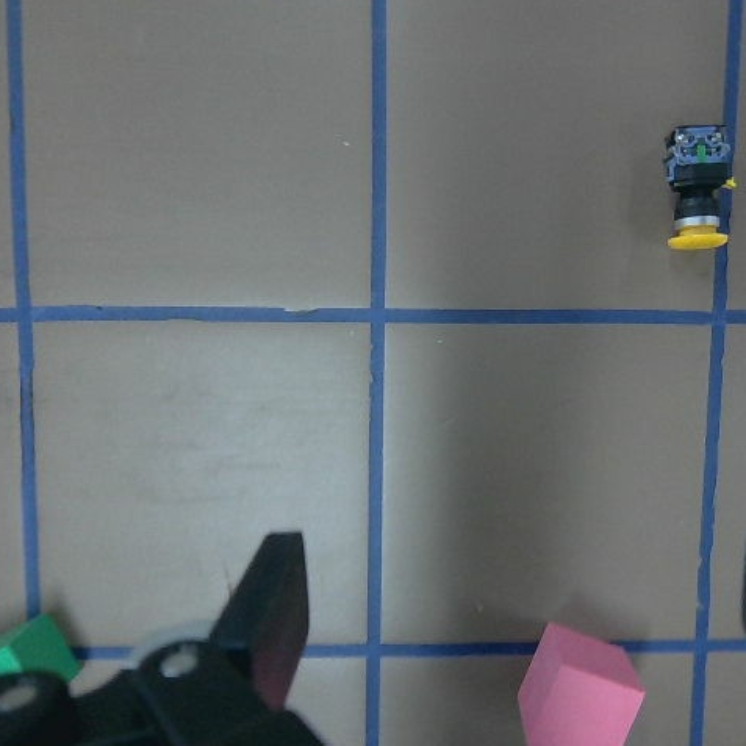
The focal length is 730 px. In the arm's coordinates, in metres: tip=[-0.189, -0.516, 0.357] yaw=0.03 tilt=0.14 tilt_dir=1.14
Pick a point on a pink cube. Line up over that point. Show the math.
Pink cube: pixel (581, 692)
Where the gripper would land: (467, 383)
Offset right in the image ≈ 0.068 m
Offset up in the image ≈ -0.194 m
Image right, in the arm's axes = (cos(yaw), sin(yaw)) = (cos(0.03), sin(0.03)) = (1.000, 0.030)
Image up, in the arm's axes = (-sin(yaw), cos(yaw)) = (-0.030, 1.000)
Move = offset right × image right + offset up × image up = 0.068 × (1.000, 0.030) + (-0.194) × (-0.030, 1.000) = (0.074, -0.192) m
New position = tip + move = (-0.189, -0.516) + (0.074, -0.192) = (-0.115, -0.708) m
Distance to move = √(0.074² + (-0.192)²) = 0.206 m
Lined up before moving (within 0.02 m)? 0.206 ≥ 0.02, so no
